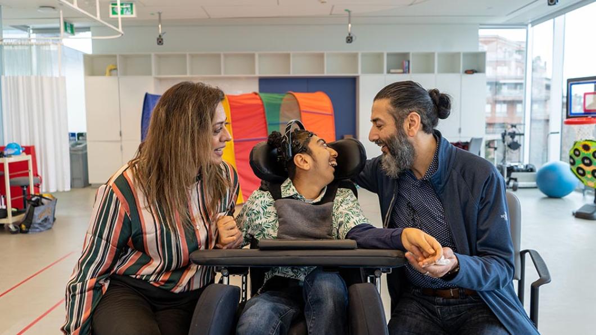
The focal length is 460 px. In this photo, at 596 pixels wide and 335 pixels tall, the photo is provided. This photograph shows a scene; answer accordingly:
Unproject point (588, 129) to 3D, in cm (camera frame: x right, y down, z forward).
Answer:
(453, -59, 715)

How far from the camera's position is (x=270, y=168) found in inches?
78.6

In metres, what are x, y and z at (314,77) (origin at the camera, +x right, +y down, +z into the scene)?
(0.33, -1.79, 9.09)

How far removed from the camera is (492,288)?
153 cm

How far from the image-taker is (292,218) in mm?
1852

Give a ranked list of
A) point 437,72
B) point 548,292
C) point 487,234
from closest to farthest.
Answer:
1. point 487,234
2. point 548,292
3. point 437,72

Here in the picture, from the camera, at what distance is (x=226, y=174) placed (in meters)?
1.88

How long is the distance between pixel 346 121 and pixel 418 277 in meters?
7.75

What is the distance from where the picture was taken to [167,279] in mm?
1649

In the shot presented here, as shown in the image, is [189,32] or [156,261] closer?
[156,261]

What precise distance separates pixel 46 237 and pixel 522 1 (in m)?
7.50

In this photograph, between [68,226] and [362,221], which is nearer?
[362,221]

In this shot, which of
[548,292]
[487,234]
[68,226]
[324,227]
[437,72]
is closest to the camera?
[487,234]

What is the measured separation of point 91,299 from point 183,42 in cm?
816

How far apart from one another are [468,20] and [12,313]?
847cm

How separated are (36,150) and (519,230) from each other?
235 inches

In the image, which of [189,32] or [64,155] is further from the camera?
[189,32]

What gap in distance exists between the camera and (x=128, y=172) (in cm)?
166

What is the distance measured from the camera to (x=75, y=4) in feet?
12.7

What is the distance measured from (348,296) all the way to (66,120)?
18.6 ft

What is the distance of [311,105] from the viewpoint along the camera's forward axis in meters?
6.59

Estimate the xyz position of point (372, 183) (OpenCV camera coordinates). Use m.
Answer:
(0.33, 0.07, 2.06)

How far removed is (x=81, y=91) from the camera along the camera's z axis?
943cm
